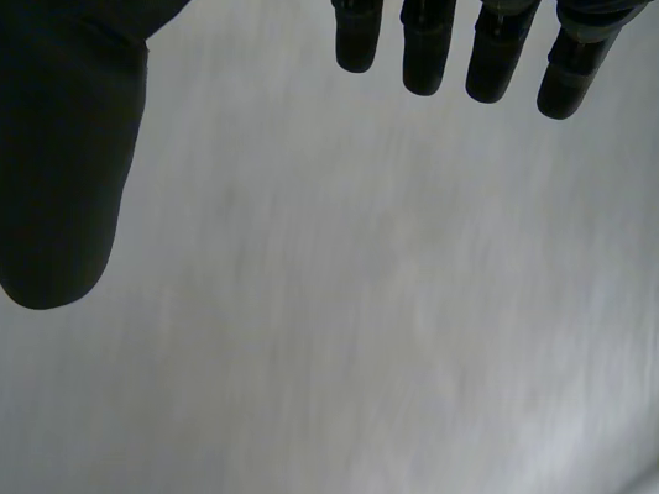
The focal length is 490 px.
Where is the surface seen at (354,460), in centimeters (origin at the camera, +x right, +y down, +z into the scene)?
(5.5, 47.3, 106.2)

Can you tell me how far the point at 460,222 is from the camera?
907 mm

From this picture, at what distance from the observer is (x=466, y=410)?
3.832 feet

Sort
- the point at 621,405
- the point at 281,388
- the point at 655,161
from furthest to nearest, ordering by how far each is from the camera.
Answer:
the point at 621,405
the point at 655,161
the point at 281,388

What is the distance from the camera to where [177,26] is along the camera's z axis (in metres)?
0.58

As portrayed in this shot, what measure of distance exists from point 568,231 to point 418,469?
2.208ft

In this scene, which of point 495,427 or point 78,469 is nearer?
point 78,469

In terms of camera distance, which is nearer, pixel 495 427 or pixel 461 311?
pixel 461 311

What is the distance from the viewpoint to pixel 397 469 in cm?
115.0

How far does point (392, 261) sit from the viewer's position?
34.43 inches

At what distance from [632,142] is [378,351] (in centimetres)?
69.8

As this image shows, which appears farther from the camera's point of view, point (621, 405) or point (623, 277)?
point (621, 405)

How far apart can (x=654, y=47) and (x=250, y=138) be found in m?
0.82

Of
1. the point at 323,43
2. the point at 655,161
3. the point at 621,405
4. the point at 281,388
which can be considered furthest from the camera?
the point at 621,405

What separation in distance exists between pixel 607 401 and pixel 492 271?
0.84 m

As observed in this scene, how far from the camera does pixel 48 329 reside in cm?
66.6

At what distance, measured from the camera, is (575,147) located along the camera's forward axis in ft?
3.15

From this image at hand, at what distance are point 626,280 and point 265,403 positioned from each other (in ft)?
3.20

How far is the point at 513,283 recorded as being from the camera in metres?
1.05

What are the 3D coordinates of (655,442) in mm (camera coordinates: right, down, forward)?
(1248, 749, 1807)

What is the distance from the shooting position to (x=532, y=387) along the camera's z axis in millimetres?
1251

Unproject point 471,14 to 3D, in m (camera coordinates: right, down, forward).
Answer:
(0.217, -0.355, 0.746)

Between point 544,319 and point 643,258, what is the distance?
33.7cm
